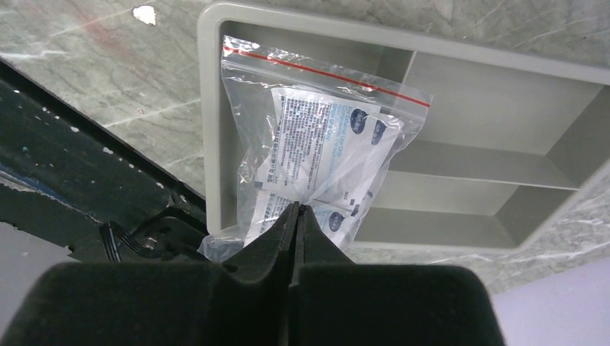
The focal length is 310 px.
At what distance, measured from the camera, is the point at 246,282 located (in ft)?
0.138

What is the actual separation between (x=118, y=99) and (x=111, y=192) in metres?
0.077

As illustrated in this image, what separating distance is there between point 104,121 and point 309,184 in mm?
130

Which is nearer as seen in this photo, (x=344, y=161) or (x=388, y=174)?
(x=344, y=161)

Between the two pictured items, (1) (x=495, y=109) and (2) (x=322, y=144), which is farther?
(1) (x=495, y=109)

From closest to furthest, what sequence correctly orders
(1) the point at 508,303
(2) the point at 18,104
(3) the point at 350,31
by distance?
(3) the point at 350,31 → (2) the point at 18,104 → (1) the point at 508,303

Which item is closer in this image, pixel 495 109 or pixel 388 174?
pixel 495 109

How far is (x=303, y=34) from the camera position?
156 mm

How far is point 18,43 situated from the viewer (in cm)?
15.0

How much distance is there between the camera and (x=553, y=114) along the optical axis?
198 millimetres

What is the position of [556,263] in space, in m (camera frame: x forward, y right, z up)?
(0.326, 0.260, -0.097)

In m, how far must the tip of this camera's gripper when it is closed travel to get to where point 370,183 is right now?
0.036

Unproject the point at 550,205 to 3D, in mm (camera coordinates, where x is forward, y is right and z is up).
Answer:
(212, 165, -23)

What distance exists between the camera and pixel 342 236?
15.6 cm

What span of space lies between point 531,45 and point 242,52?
0.504 ft

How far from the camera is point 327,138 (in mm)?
134

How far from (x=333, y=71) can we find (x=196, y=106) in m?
0.091

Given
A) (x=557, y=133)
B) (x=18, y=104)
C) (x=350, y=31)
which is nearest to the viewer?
(x=350, y=31)

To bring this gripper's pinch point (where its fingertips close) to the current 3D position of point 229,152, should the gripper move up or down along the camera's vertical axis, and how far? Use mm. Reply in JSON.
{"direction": "up", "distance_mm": 29}

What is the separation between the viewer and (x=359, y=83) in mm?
127

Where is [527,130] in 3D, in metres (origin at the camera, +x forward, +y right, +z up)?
(0.205, 0.144, 0.027)

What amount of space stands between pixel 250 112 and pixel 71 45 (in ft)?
0.328

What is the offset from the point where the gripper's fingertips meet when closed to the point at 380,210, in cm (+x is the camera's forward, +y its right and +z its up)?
(9.6, 6.0, -1.2)

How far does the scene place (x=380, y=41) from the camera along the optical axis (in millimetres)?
126

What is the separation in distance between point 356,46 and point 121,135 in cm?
14.7

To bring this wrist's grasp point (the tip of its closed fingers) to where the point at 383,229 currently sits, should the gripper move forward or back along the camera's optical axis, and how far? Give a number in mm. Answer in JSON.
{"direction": "forward", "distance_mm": 81}

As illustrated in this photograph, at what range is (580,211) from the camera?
0.269 m
